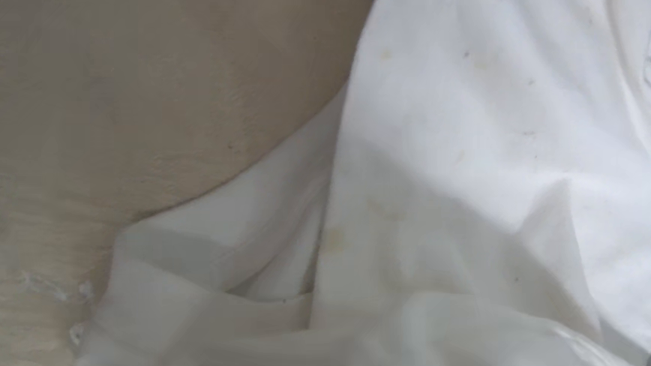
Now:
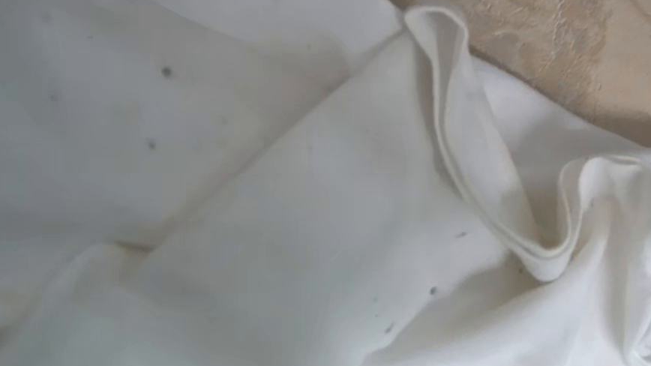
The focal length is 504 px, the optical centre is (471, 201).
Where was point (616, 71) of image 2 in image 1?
out of view
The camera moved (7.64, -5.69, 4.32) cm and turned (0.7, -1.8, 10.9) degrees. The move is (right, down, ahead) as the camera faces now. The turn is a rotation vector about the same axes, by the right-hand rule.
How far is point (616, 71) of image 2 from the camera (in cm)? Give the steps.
Same point in image 1: out of view, so can't triangulate
Depth by eye ≈ 23.1 cm
